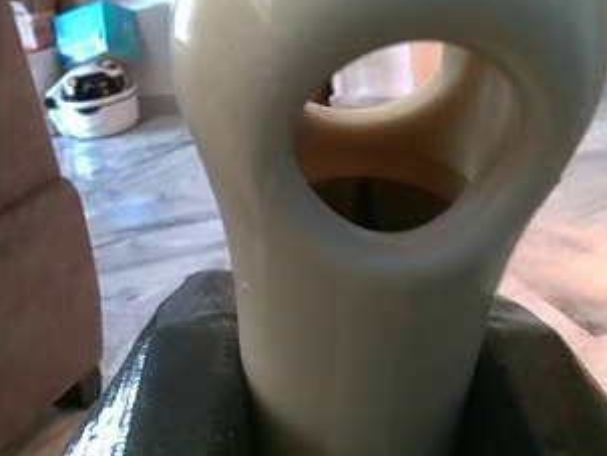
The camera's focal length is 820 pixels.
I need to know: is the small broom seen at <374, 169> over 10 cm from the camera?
no
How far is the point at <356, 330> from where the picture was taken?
6.3 cm or so.
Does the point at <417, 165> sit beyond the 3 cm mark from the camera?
yes
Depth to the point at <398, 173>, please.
Maybe 6.9 cm.
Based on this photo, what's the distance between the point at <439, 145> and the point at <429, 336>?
About 1.5 cm apart.
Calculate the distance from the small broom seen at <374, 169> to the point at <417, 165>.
I get 0.4 cm.
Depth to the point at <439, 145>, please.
Maybe 6.7 cm.
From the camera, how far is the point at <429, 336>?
About 6.5 cm from the camera.
